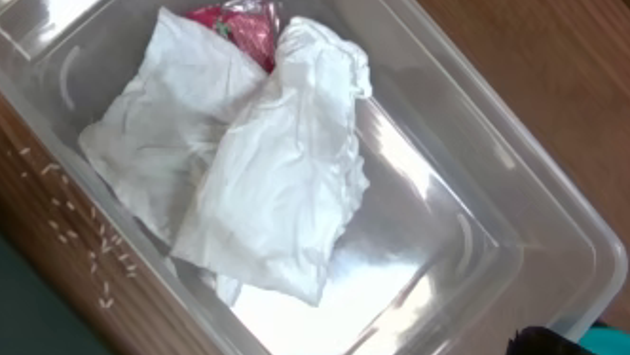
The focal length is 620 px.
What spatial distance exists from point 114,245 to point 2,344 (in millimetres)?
90

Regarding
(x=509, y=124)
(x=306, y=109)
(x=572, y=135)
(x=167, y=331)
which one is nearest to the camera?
(x=509, y=124)

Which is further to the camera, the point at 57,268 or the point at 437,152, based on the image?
the point at 437,152

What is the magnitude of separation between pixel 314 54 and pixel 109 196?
0.486 ft

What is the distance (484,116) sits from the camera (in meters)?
0.343

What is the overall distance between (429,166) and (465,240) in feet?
0.178

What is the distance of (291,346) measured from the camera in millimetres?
402

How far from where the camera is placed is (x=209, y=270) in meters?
0.338

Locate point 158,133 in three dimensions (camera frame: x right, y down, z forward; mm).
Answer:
(-95, -26, 362)

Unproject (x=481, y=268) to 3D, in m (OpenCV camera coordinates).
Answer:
(0.107, 0.059, 0.434)

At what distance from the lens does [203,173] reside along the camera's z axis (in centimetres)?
34.9

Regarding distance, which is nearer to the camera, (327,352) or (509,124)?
(509,124)

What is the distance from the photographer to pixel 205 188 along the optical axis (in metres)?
0.333

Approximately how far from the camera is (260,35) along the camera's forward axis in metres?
0.381

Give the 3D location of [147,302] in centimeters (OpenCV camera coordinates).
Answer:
(-10.6, 7.9, 38.3)

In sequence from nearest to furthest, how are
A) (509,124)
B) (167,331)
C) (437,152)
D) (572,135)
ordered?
(509,124) < (167,331) < (437,152) < (572,135)

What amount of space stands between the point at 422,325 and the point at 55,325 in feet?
0.767

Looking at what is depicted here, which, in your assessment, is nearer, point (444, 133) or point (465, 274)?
point (444, 133)

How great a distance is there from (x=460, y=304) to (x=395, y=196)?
8.2cm

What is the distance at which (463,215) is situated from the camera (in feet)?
1.415

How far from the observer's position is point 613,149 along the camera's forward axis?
0.465 m

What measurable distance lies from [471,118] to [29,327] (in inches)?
11.36

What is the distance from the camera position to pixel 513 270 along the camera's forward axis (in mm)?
433
